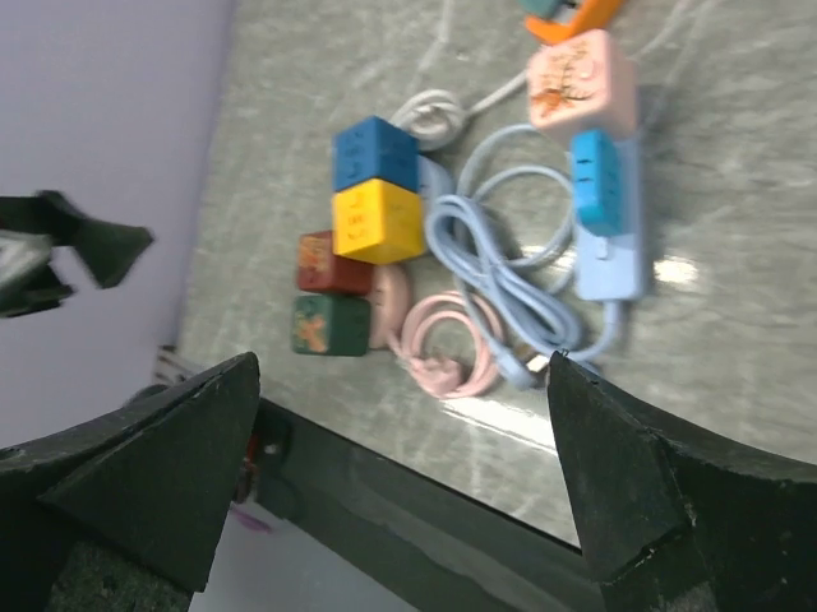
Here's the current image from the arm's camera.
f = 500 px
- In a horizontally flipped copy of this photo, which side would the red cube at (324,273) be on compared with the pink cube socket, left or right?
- right
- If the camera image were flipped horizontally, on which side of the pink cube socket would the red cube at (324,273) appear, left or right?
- right
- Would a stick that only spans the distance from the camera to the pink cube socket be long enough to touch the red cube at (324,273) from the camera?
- no
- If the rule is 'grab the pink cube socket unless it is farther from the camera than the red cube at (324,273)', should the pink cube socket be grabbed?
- yes
